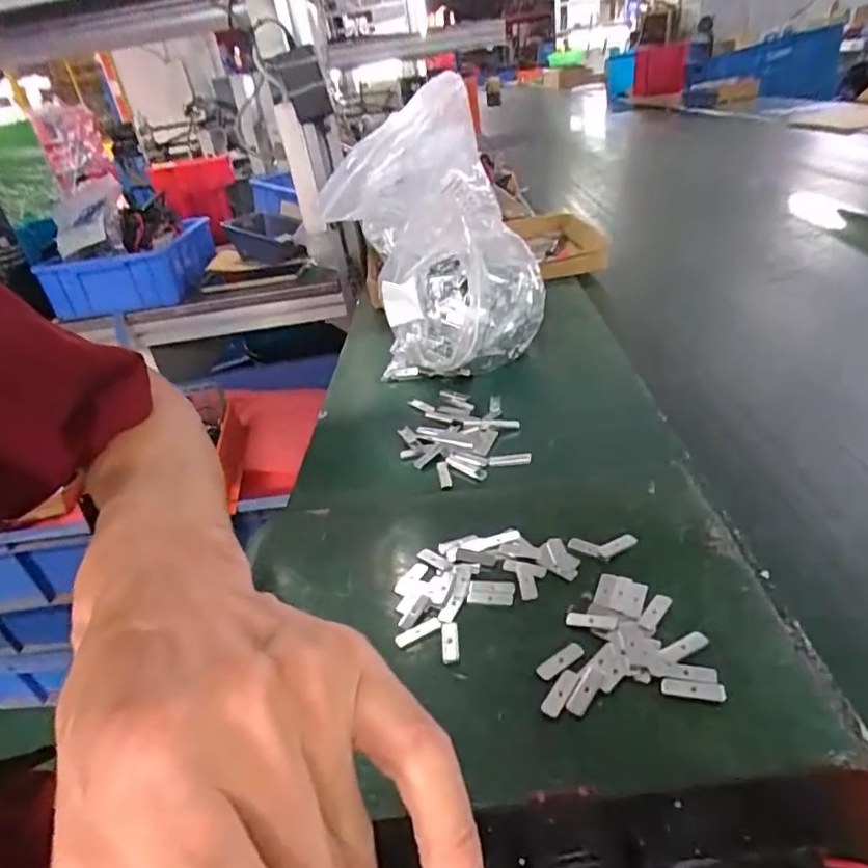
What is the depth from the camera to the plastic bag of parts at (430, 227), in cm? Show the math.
Edge pixels: (389, 116), (488, 370)
Real size across the line of sight: about 25.7 cm
Size in the image = sqrt((488 - 389)^2 + (370 - 116)^2) = 273 px
Focal length: about 590 px
Depth = focal length * real size / size in the image = 590 * 25.7 / 273 = 55.5 cm
